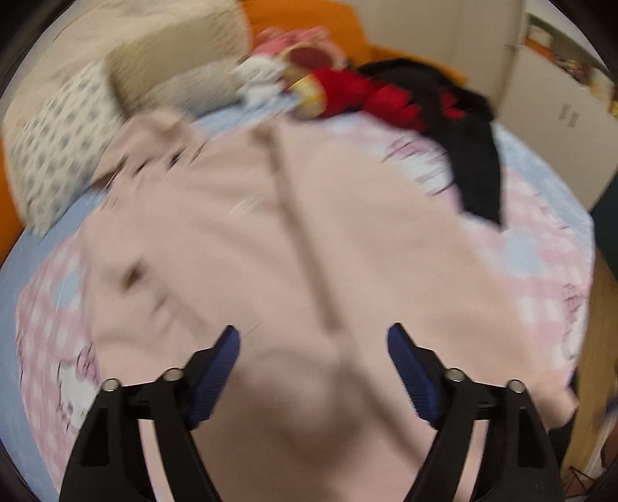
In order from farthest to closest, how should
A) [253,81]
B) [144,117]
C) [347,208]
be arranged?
[253,81]
[144,117]
[347,208]

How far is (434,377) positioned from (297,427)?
0.460 feet

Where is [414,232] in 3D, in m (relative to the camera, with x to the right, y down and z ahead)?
(0.114, -0.038, 0.245)

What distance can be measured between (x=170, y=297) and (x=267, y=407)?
0.15 meters

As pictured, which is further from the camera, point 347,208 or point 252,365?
point 347,208

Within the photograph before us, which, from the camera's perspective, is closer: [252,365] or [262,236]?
[252,365]

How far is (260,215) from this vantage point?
0.28 metres

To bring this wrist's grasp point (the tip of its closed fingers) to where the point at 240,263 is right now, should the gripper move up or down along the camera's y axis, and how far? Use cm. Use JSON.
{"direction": "up", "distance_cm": 3.9}

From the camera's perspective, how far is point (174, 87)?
0.41 m

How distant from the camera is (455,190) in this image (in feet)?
1.08

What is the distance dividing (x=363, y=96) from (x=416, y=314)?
503mm

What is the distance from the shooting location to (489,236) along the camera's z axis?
0.28 metres

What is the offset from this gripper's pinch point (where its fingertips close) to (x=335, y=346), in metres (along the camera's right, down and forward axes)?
(0.020, 0.028, 0.052)

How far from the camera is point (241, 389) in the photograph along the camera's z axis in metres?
0.18

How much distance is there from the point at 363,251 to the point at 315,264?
2.08 inches

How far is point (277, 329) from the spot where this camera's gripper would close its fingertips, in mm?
74

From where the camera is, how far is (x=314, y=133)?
34.0cm

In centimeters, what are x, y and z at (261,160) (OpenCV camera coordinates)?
(-7.0, -14.9, 30.3)

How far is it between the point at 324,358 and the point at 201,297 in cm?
13.2

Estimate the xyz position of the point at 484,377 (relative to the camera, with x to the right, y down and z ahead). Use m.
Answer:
(0.170, 0.109, 0.169)

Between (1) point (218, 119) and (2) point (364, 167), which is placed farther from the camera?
(1) point (218, 119)

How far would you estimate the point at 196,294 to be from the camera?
22.0 cm

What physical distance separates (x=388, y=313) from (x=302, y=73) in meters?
0.74

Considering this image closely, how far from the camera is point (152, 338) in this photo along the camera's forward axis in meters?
0.19

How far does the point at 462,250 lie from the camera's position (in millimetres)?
231

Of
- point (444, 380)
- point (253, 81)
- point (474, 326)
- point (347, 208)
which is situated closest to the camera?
point (444, 380)

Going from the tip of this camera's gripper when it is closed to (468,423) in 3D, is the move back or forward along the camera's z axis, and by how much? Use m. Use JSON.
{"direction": "back", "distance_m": 0.085}
